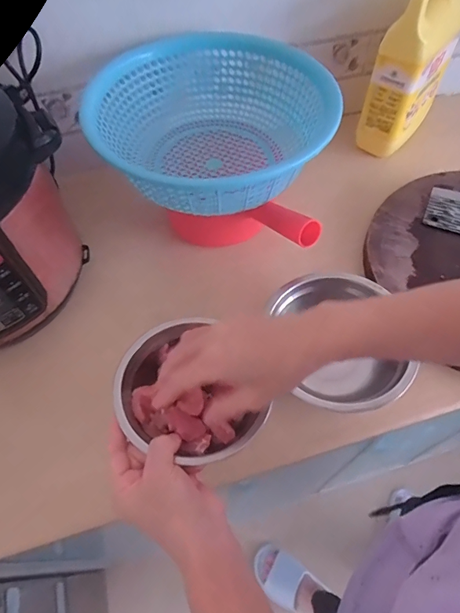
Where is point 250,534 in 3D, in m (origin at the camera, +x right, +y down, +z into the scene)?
(0.058, 0.647, 1.155)

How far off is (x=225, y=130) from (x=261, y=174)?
23.7cm

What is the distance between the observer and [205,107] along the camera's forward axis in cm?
65.0

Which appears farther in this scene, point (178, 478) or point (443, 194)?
point (443, 194)

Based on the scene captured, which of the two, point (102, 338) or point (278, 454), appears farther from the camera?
point (278, 454)

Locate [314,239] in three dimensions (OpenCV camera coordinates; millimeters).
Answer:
(104, -84, 504)

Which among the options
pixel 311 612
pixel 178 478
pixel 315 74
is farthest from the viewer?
pixel 311 612

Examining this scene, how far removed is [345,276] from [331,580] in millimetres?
1010

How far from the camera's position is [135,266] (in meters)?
0.64

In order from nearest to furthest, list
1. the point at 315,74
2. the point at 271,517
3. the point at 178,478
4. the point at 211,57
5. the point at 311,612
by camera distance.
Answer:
the point at 178,478 < the point at 315,74 < the point at 211,57 < the point at 311,612 < the point at 271,517

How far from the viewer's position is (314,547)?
3.805ft

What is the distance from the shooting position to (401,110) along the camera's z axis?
664mm

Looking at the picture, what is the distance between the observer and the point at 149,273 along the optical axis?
645 mm

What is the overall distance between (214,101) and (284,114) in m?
0.12

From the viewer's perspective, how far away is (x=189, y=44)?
0.59m

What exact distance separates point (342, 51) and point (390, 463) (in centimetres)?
101.6

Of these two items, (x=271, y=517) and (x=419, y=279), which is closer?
(x=419, y=279)

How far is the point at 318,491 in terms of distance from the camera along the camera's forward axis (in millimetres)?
1170

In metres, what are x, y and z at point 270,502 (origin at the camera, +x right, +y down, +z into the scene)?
(0.118, 0.566, 1.179)

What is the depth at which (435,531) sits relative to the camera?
34.5 cm

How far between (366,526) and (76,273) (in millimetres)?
1065

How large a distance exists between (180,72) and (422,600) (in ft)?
2.20

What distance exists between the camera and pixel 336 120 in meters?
0.50
